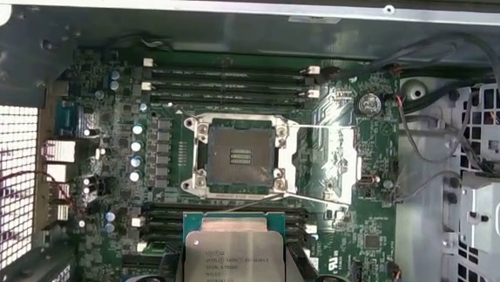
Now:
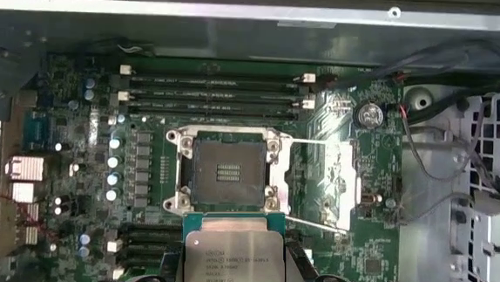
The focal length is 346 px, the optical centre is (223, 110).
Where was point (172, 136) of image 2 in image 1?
[189, 123]
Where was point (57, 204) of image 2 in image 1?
[86, 185]
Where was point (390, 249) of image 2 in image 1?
[388, 226]
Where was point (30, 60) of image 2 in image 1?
[65, 53]
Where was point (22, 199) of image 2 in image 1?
[55, 179]
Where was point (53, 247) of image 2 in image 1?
[82, 223]
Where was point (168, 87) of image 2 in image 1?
[185, 79]
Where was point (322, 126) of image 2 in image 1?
[326, 114]
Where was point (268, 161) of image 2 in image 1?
[277, 145]
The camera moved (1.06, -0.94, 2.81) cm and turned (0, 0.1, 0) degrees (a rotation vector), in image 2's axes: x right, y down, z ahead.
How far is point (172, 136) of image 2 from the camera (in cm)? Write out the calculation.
Same point in image 1: (189, 123)
Lens distortion: small
With the camera's turn undone = (189, 123) rotated by (0, -0.1, 0) degrees = (188, 123)
Parallax in x = 188 − 172 = 16 px
Pixels from centre = 188 − 223 = -35 px
Depth = (focal length × move right − pixels from centre × move ahead) / parallax = (346 × 1.06 − (-35) × 2.81) / 16 = (366.76 − (-98.35)) / 16 = 465.11 / 16 = 29.1 cm
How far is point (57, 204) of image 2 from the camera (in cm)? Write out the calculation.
Same point in image 1: (86, 185)
Lens distortion: small
With the camera's turn undone = (86, 185) rotated by (0, -0.1, 0) degrees = (85, 185)
Parallax in x = 85 − 57 = 28 px
Pixels from centre = 85 − 223 = -138 px
Depth = (focal length × move right − pixels from centre × move ahead) / parallax = (346 × 1.06 − (-138) × 2.81) / 28 = (366.76 − (-387.78)) / 28 = 754.54 / 28 = 26.9 cm
